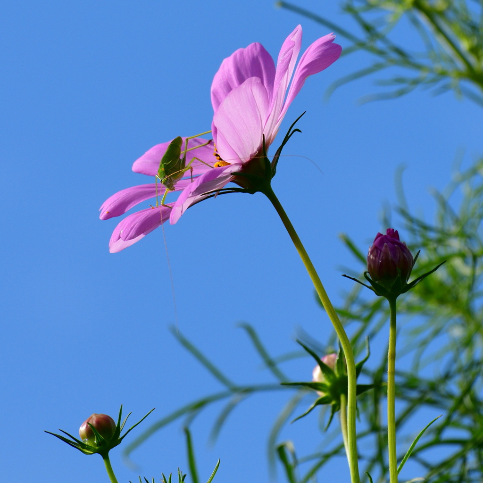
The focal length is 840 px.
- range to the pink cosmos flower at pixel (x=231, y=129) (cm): 19
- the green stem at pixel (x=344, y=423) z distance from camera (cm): 19
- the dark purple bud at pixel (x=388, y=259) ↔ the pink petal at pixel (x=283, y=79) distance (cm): 5
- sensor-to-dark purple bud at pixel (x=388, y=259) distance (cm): 18
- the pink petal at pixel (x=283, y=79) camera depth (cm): 19
